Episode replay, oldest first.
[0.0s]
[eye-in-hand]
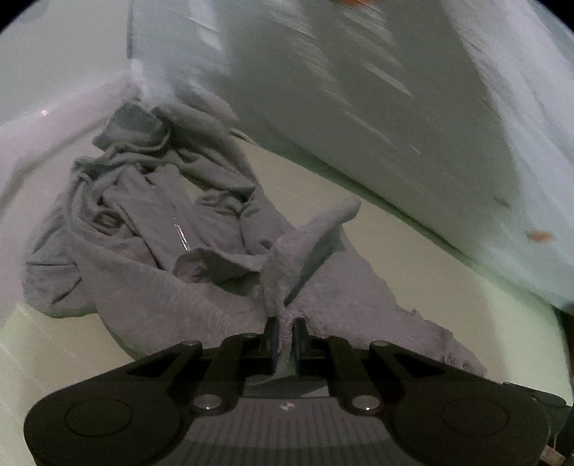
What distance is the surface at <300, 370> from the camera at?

91mm

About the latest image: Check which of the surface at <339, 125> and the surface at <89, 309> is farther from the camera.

the surface at <339, 125>

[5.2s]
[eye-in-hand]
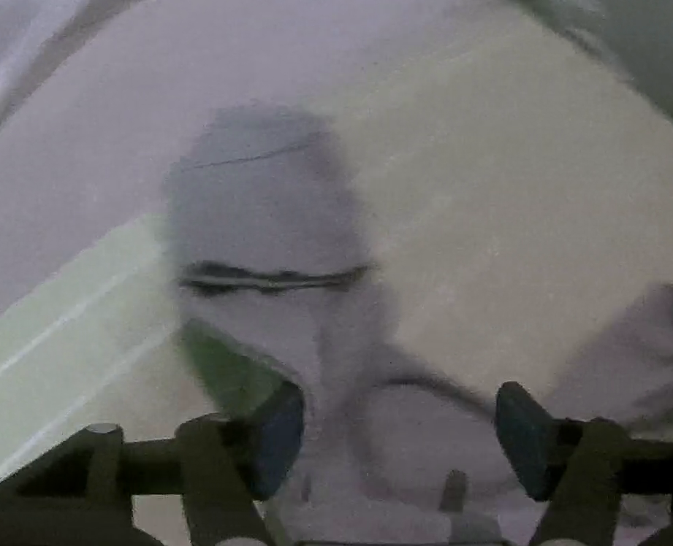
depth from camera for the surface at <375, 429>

235mm

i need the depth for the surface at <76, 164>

314mm

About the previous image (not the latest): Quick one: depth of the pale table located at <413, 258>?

377mm

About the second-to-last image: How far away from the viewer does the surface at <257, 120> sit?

440mm

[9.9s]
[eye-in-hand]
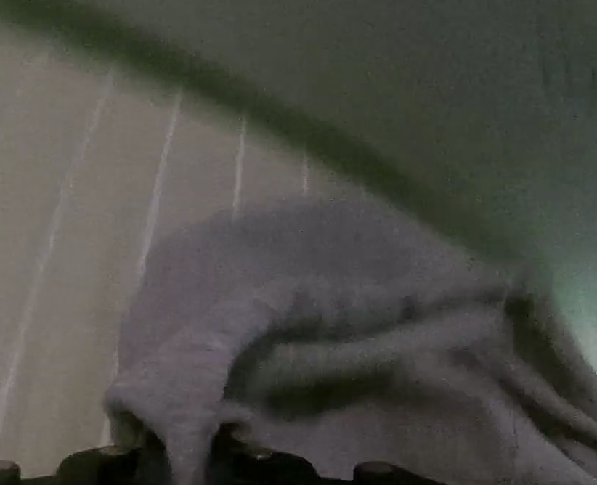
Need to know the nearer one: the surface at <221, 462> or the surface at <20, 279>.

the surface at <221, 462>

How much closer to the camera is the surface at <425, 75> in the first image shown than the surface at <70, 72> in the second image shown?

66mm

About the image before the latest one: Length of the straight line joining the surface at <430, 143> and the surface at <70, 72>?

268mm

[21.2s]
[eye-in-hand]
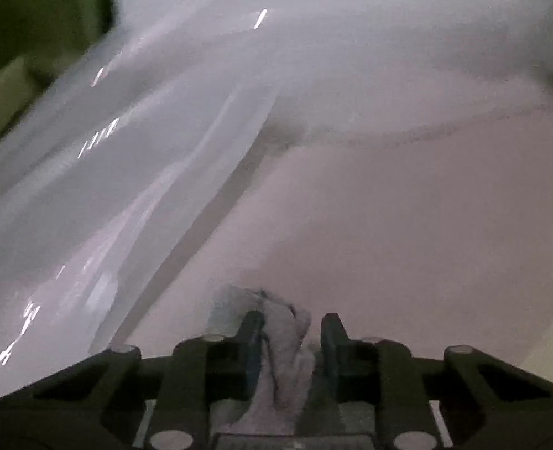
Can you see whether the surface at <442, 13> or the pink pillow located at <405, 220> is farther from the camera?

the surface at <442, 13>

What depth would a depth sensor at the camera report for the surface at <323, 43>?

260mm

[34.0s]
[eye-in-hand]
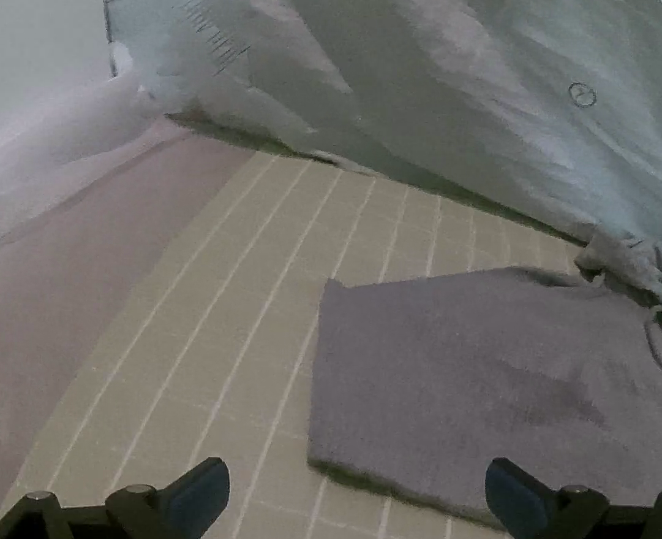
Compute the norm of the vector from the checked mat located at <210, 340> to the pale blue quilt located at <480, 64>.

343mm

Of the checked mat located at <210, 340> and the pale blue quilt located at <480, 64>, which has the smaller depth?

the checked mat

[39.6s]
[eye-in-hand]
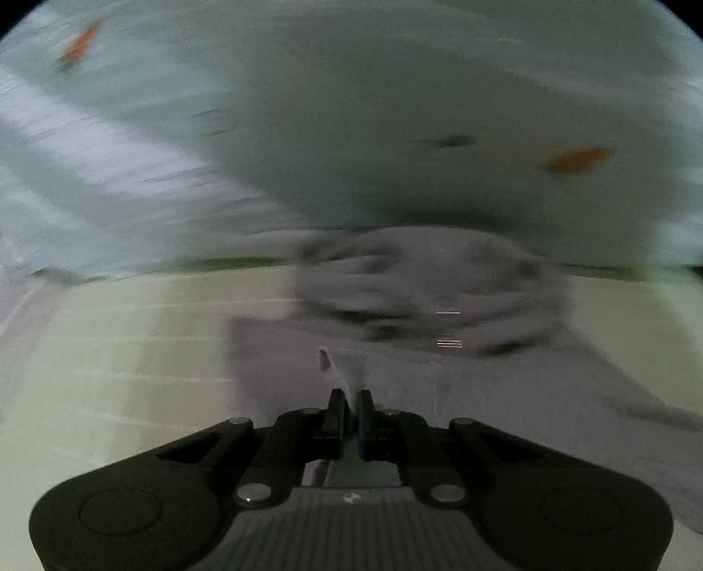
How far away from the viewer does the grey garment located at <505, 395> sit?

220mm

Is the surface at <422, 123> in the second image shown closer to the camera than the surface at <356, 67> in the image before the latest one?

yes

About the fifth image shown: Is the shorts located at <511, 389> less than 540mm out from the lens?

yes

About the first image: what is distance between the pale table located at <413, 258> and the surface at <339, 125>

242mm

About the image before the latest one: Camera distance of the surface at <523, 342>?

346mm

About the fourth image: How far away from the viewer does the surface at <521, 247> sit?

233mm

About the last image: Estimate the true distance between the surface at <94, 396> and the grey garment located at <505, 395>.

370mm

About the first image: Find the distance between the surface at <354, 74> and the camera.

325mm

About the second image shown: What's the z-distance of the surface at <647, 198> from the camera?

332mm

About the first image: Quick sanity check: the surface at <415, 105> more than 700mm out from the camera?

no

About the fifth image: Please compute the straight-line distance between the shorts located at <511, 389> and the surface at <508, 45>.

311mm

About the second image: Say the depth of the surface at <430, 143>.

329mm

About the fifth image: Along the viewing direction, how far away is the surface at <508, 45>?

368mm

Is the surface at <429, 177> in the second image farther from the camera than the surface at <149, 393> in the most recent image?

yes

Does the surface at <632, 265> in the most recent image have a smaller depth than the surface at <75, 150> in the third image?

no

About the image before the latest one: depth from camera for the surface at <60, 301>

314mm

